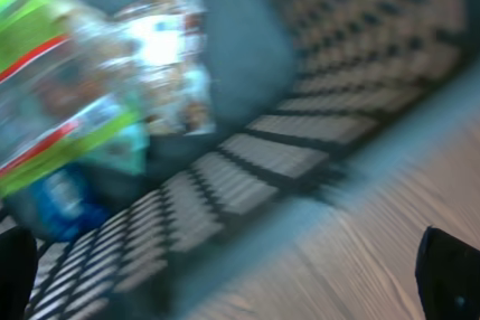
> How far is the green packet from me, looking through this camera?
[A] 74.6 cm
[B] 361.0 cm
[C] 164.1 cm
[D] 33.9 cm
[D] 33.9 cm
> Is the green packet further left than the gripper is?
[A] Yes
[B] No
[A] Yes
